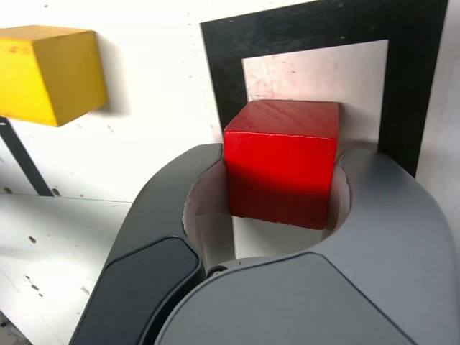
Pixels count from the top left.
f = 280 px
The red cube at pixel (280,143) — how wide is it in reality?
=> Just about 4.0 centimetres.
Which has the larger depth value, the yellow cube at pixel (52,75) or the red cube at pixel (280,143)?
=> I think the yellow cube.
